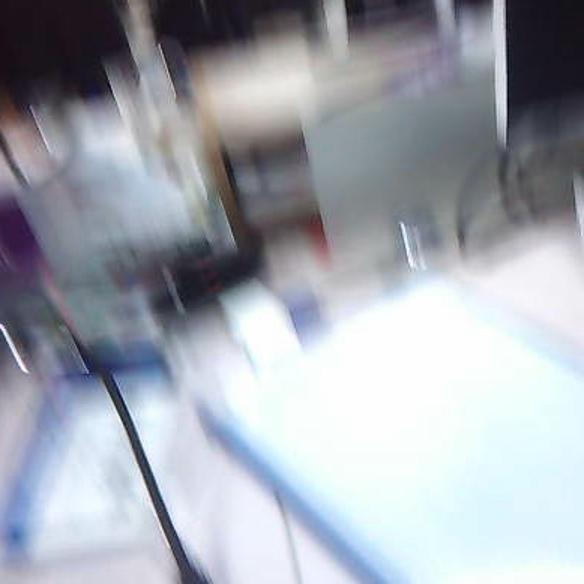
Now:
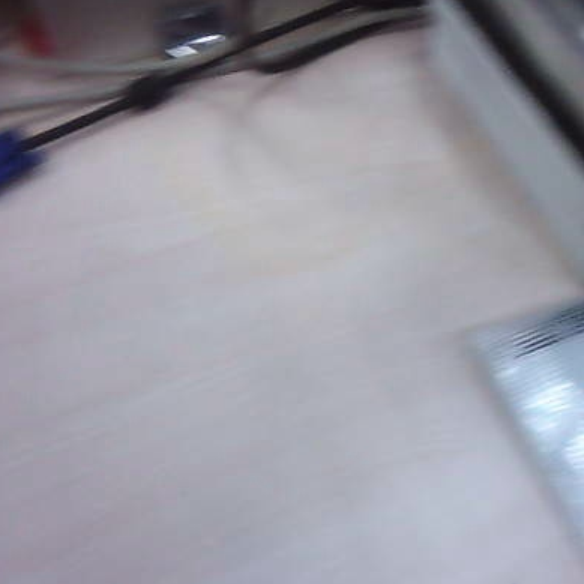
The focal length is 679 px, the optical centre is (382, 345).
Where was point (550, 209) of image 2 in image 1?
out of view
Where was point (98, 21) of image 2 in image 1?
[362, 239]
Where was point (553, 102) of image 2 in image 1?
out of view
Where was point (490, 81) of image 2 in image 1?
out of view
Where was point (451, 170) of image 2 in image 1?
out of view
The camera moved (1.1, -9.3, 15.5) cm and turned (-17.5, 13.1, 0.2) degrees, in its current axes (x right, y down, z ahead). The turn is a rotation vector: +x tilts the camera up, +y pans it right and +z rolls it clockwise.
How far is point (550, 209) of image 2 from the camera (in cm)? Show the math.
Same point in image 1: out of view, so can't triangulate
Estimated depth ≈ 37.6 cm
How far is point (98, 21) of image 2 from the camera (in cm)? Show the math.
Same point in image 1: (362, 239)
Lens distortion: small
With the camera's turn undone = (362, 239) rotated by (17.5, -13.1, -0.2) degrees = (190, -1)
Disparity in x = 190 − 98 = 92 px
Pixels from centre = 190 − 382 = -192 px
Depth = (focal length × move right − pixels from centre × move ahead) / disparity = (679 × 1.1 − (-192) × 15.5) / 92 = (746.9 − (-2976)) / 92 = 3722.9 / 92 = 40.5 cm
